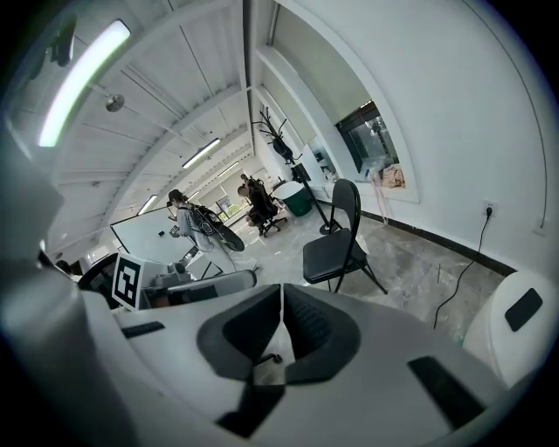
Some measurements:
Tell me if the spot at (248, 117) is farther away than the chair near (336, 248). True or false? -> true
Tell me if the spot at (273, 223) is farther away than the spot at (235, 215). True or false? -> false
Tell me if the spot at (295, 223) is farther away than the spot at (307, 120). True or false? -> true
How far into the scene is the spot at (168, 150), counting from the camera? Use a full sentence. -> The depth of the spot at (168, 150) is 2.28 m.
Checking: how far is the spot at (259, 245) from my camera right now? Use a full sentence. -> The depth of the spot at (259, 245) is 2.79 m.
